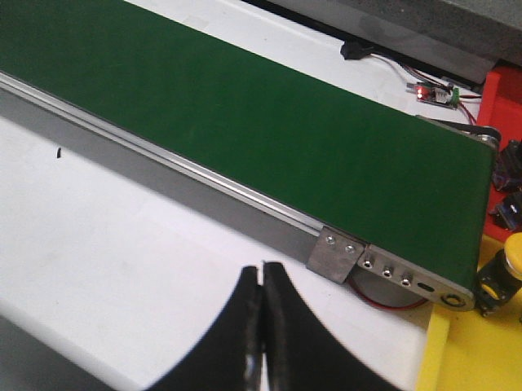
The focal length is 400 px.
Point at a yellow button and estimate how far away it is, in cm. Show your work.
Location: (514, 243)
Opposite edges: (513, 235), (513, 274)
Apparent span = 274 − 235 = 39 px
Actual span ≈ 2.9 cm
Depth = focal length × actual span / apparent span = 400 × 2.9 / 39 = 29.7 cm
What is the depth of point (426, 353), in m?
0.29
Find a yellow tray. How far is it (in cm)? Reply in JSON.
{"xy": [474, 350], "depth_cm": 32.0}
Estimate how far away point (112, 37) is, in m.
0.39
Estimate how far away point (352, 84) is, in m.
0.50
